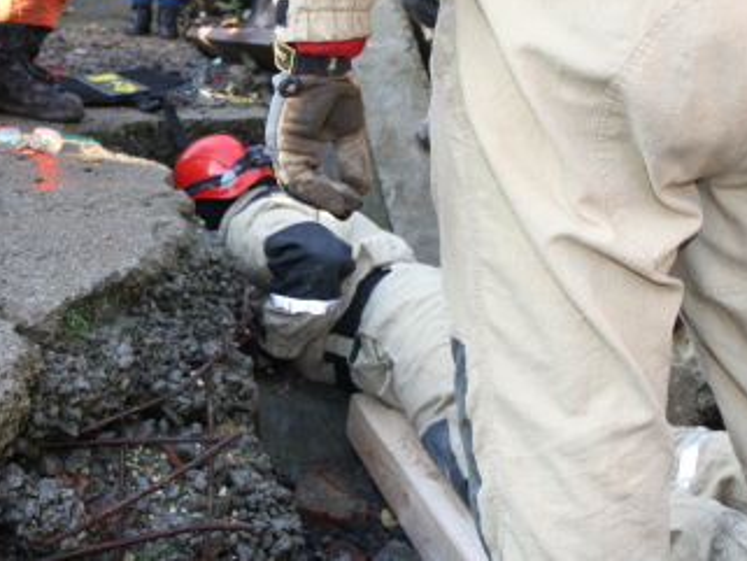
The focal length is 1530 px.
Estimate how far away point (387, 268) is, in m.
2.734
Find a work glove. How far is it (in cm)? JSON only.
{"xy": [317, 124], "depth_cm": 190.1}
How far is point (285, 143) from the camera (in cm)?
189.9
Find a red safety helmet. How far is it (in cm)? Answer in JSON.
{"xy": [219, 168], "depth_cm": 300.8}
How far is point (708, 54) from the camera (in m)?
1.530
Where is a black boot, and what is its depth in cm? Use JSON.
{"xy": [19, 75], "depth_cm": 321.5}
